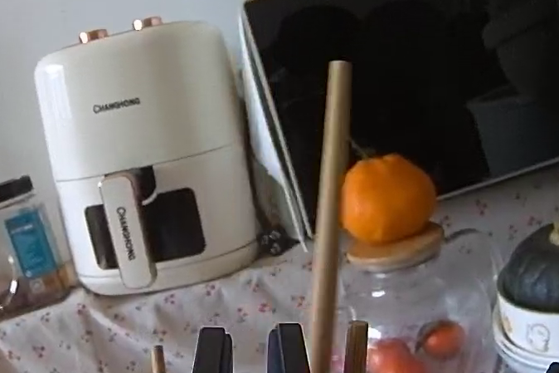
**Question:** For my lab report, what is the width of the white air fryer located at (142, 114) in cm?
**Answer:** 22.9 cm

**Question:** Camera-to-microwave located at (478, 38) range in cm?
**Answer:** 59.4 cm

